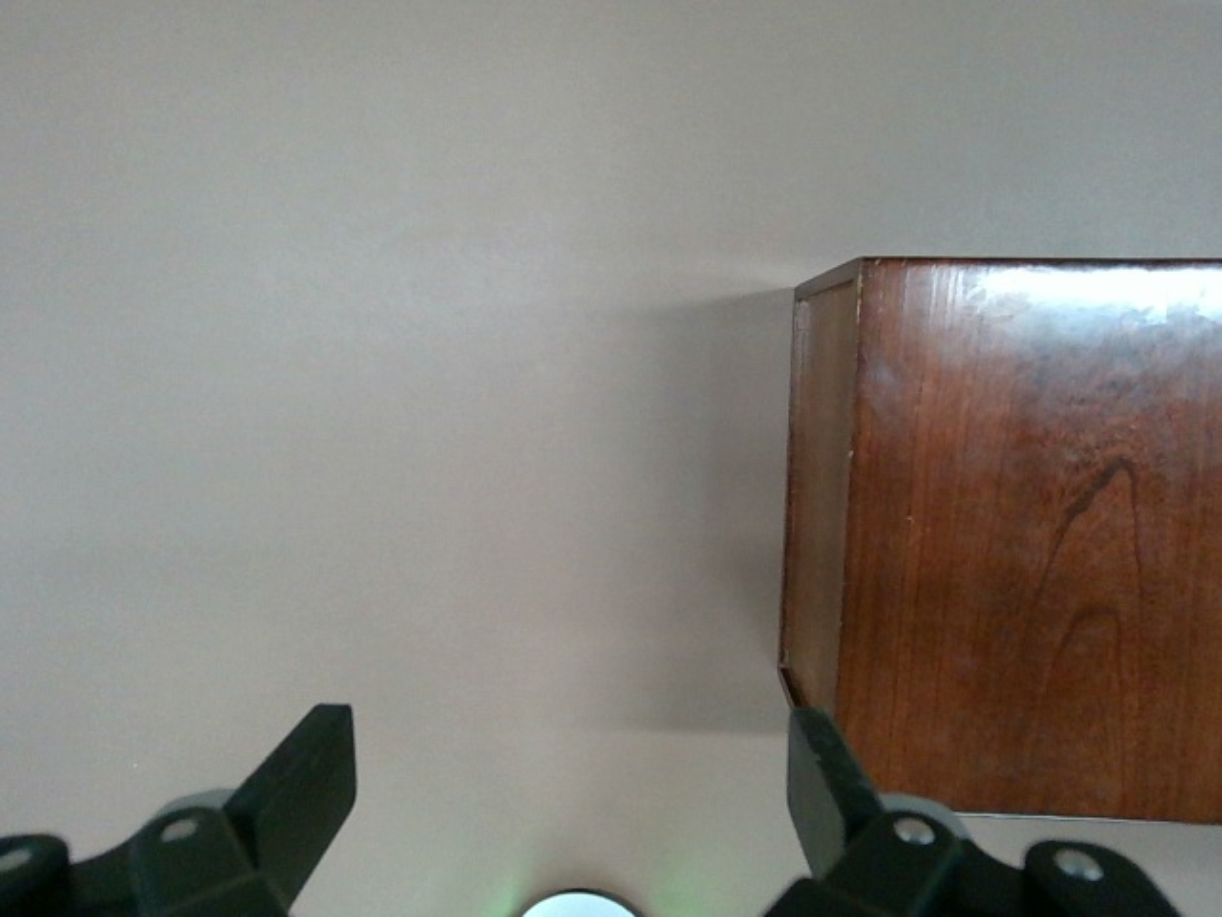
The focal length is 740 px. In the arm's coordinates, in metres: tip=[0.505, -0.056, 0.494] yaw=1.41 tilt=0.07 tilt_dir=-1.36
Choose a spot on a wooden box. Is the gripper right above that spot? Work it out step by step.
Wooden box: at (1003, 610)
Spot straight below the gripper: (641, 472)
Gap right in the picture: about 0.224 m
Gap up in the picture: about -0.062 m
Picture right, in the arm's axes = (cos(yaw), sin(yaw)) = (cos(1.41), sin(1.41)) = (0.160, 0.987)
Picture up, in the arm's axes = (-sin(yaw), cos(yaw)) = (-0.987, 0.160)
Move = gap right * picture right + gap up * picture up = 0.224 * (0.160, 0.987) + (-0.062) * (-0.987, 0.160) = (0.097, 0.211) m
Goal = tip + move = (0.505, -0.056) + (0.097, 0.211) = (0.602, 0.155) m
Distance to move = sqrt(0.097^2 + 0.211^2) = 0.232 m
Lined up (within 0.02 m)? 0.232 >= 0.02, so no
